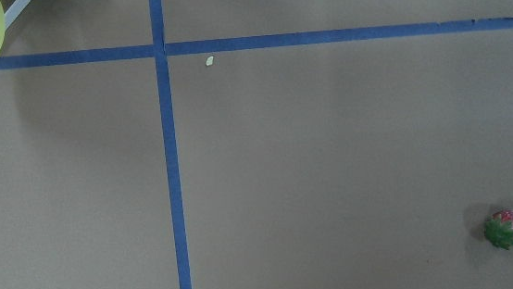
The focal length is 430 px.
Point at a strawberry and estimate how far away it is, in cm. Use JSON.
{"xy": [500, 226], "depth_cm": 35.5}
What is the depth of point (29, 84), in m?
0.341
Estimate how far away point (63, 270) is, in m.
0.355
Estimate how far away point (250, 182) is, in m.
0.361
